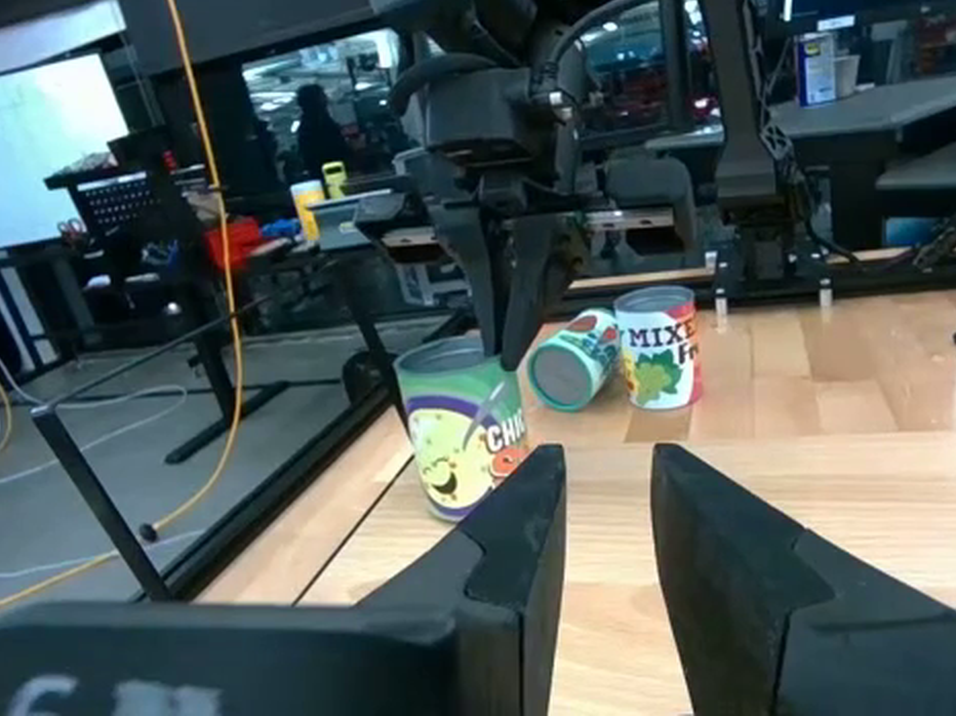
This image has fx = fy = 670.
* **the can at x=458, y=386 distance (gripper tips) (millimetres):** 228
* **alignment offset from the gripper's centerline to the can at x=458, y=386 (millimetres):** 53 to the left, 73 down
